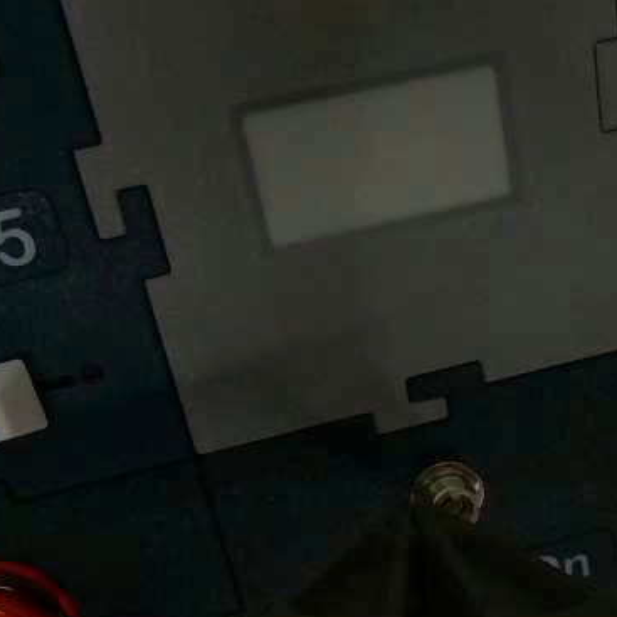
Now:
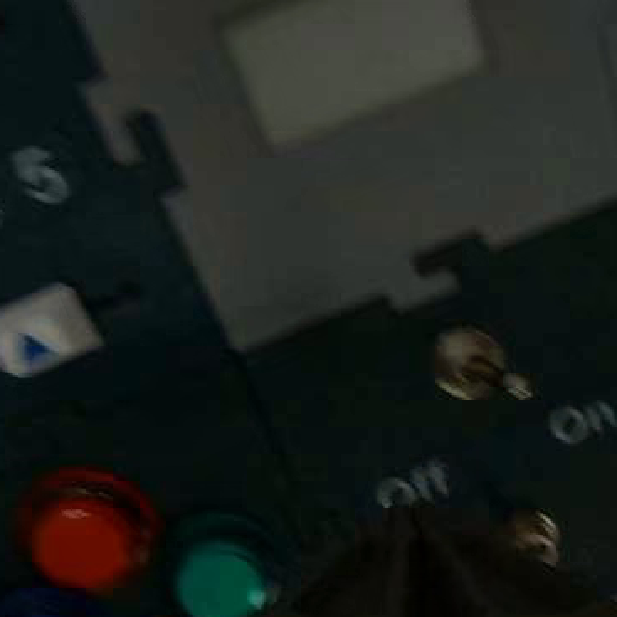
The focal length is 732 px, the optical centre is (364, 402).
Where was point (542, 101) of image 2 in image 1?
[563, 240]
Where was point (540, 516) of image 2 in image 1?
out of view
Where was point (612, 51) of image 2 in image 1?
out of view
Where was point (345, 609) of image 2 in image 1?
on the gripper
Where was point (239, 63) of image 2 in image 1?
[251, 152]
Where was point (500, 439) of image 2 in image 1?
hidden
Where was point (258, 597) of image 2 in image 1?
out of view
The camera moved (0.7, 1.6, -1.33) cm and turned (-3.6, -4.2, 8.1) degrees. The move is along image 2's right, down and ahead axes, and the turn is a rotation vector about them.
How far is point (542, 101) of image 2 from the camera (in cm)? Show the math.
Same point in image 1: (563, 240)
Lens distortion: small
With the camera's turn undone = (563, 240) rotated by (3.6, 4.2, -8.1) degrees = (596, 155)
Shift in x = 596 - 542 = 54 px
Pixels from centre = 596 - 364 = 232 px
Depth = (focal length · move right - pixels from centre · move ahead) / shift = (732 · 0.7 - 232 · (-1.33)) / 54 = (512.4 - (-308.56)) / 54 = 820.96 / 54 = 15.2 cm
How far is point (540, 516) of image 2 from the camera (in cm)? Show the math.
Same point in image 1: out of view, so can't triangulate
Depth ≈ 18.4 cm
